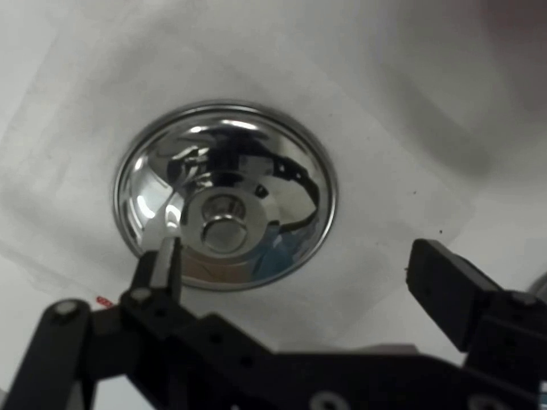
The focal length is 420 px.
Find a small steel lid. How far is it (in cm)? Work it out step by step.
Location: (232, 171)
Edge pixels: (113, 197), (336, 197)
Span in pixels = 336 - 113 = 223 px
Physical span ~ 9.2 cm
Distance from the camera = focal length * physical span / span in pixels = 420 * 9.2 / 223 = 17.3 cm
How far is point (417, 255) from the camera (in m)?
0.154
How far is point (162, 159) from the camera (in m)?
0.165
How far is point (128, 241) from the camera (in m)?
0.183
